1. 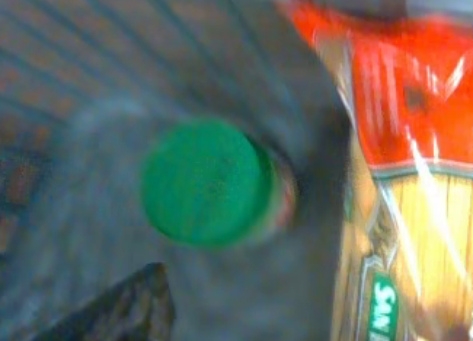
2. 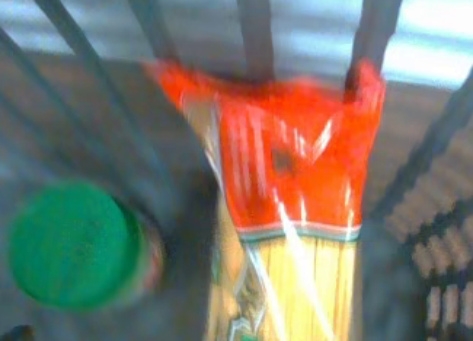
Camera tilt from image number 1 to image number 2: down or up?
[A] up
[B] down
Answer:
A
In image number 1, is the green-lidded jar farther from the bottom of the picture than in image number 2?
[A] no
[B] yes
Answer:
B
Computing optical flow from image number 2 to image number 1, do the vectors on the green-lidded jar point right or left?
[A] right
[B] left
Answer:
A
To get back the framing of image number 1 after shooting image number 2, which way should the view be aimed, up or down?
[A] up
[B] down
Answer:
B
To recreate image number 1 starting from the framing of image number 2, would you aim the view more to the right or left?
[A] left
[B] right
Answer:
A
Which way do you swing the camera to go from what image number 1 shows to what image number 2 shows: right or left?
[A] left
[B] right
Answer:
B
